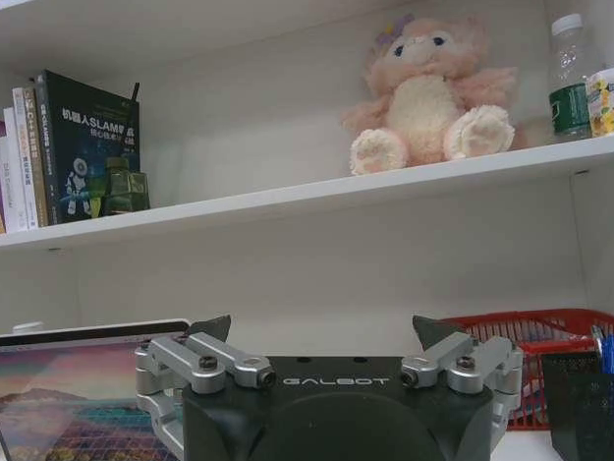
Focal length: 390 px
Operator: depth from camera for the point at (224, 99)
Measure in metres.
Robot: The point at (224, 99) sits about 0.748 m away.
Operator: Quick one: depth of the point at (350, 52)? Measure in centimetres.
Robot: 69.8 cm, roughly.
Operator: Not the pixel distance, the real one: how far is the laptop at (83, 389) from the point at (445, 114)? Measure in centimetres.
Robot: 57.5 cm
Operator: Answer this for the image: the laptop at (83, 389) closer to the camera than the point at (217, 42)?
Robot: yes
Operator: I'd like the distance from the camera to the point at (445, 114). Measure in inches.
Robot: 20.9 in.
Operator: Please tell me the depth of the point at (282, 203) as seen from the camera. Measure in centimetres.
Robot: I'd estimate 48.7 cm.
